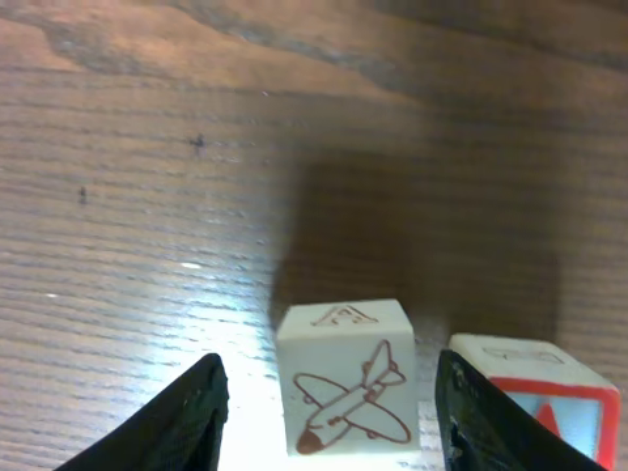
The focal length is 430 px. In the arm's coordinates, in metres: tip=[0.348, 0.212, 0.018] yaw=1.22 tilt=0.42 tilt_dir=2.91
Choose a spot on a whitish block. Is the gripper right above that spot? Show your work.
Whitish block: pixel (343, 394)
Spot straight below the gripper: (322, 389)
Offset right in the picture ≈ 0.004 m
Offset up in the picture ≈ -0.001 m
Picture right, in the arm's axes = (cos(yaw), sin(yaw)) = (cos(1.22), sin(1.22)) = (0.344, 0.939)
Picture up, in the arm's axes = (-sin(yaw), cos(yaw)) = (-0.939, 0.344)
Move = offset right · picture right + offset up · picture up = 0.004 · (0.344, 0.939) + (-0.001) · (-0.939, 0.344) = (0.002, 0.003) m
Target = tip + move = (0.348, 0.212) + (0.002, 0.003) = (0.350, 0.215) m
Length of the move = √(0.002² + 0.003²) = 0.004 m
Lined up (within 0.02 m)? 0.004 < 0.02, so yes
